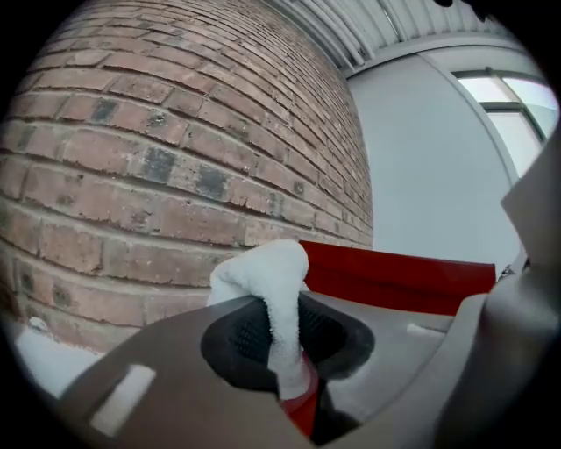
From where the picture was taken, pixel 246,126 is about 0.210 meters away.
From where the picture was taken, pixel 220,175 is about 0.182 meters away.
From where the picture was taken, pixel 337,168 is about 0.452 meters away.
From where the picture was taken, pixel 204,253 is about 0.165 meters away.
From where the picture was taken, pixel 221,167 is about 0.182 meters away.
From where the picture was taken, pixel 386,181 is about 0.806 meters away.
